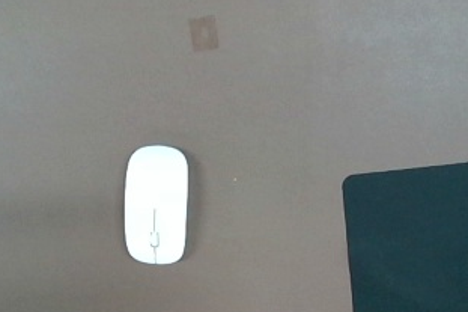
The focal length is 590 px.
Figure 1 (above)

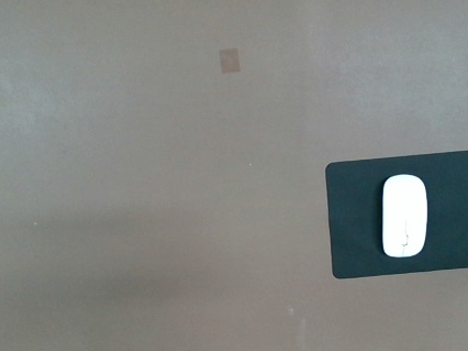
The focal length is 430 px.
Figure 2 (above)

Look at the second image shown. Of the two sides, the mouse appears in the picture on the right.
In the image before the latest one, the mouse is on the left.
